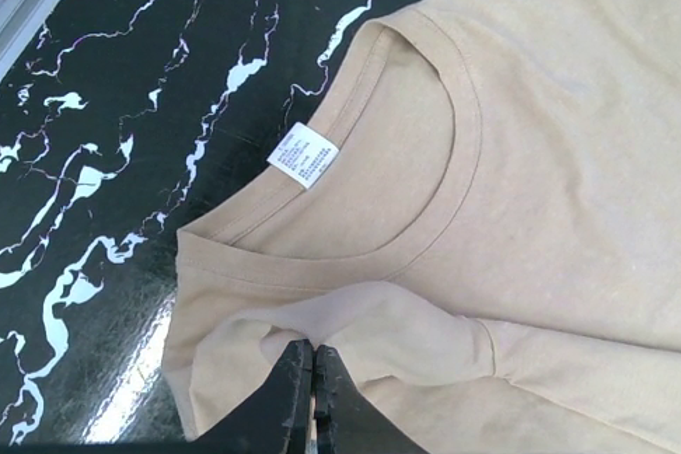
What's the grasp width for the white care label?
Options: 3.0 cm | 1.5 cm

3.0 cm

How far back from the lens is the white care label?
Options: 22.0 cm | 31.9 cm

31.9 cm

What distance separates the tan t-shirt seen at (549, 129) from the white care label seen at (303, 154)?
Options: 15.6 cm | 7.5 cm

15.6 cm

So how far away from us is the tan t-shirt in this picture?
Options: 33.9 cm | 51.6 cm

33.9 cm

